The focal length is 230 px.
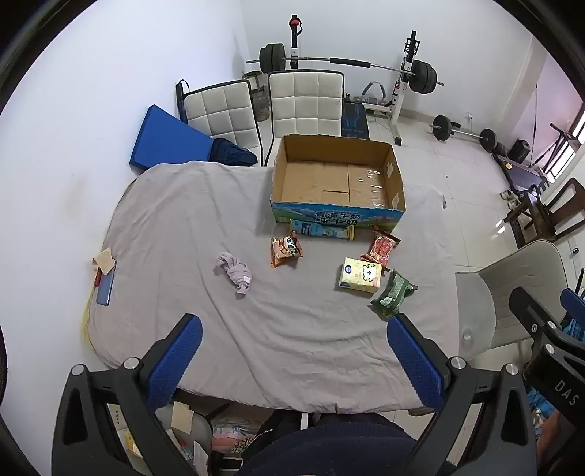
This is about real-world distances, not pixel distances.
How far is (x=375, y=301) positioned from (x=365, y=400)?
0.792 feet

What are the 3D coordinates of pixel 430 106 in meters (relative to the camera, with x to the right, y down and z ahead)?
(1.485, -1.563, 1.750)

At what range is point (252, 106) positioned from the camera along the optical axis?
37.81 inches

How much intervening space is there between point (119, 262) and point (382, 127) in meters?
2.289

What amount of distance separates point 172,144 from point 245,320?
2.705 ft

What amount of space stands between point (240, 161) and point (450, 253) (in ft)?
3.303

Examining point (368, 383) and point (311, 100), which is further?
point (311, 100)

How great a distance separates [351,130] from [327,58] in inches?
30.89

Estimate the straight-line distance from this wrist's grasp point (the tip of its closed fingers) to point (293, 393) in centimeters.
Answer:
41.2

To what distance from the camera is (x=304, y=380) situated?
1.443 ft

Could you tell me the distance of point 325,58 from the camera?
51.79 inches

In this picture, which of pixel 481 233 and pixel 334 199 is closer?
pixel 334 199

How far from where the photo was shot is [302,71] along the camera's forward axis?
33.65 inches

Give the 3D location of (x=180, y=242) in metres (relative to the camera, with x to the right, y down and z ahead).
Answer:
(-0.329, -0.019, 0.586)

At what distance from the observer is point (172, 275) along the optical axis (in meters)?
0.547

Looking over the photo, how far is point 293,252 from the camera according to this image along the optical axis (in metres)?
0.538

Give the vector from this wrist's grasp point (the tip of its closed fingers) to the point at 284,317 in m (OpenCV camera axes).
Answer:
(-0.022, 0.121, 0.367)

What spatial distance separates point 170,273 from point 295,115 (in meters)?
1.009

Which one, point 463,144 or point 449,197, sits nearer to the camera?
point 449,197

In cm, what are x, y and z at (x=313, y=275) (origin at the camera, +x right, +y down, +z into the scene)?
(4.6, 6.3, 53.9)

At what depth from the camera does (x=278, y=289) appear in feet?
1.728

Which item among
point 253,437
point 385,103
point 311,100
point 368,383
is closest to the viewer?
point 368,383

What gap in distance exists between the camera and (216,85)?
852 millimetres

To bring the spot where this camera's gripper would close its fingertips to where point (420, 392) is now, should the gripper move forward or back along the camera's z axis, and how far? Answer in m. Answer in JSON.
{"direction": "back", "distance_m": 0.057}

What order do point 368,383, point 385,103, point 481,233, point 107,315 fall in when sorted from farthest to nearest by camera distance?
point 385,103, point 481,233, point 107,315, point 368,383

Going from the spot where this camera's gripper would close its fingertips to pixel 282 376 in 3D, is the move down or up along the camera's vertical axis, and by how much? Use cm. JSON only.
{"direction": "down", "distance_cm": 24.8}

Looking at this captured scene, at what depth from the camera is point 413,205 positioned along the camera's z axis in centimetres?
61.4
